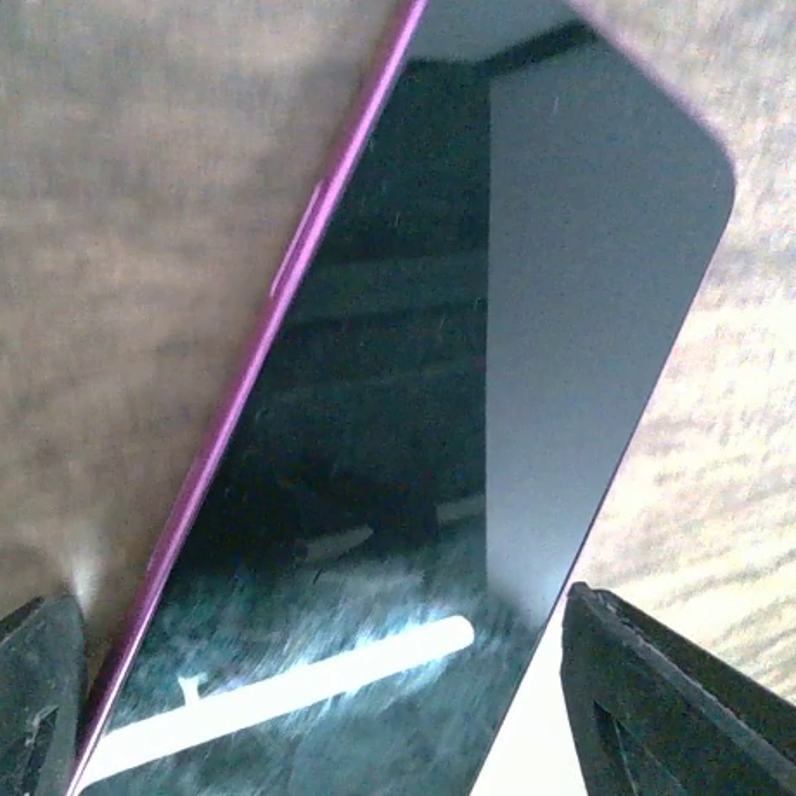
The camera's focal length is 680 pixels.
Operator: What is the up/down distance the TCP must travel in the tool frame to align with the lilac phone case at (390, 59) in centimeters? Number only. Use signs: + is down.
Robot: -7.3
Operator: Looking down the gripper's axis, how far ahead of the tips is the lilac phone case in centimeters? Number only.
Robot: 3.3
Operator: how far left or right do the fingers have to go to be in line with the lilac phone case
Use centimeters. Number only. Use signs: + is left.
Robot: -0.9
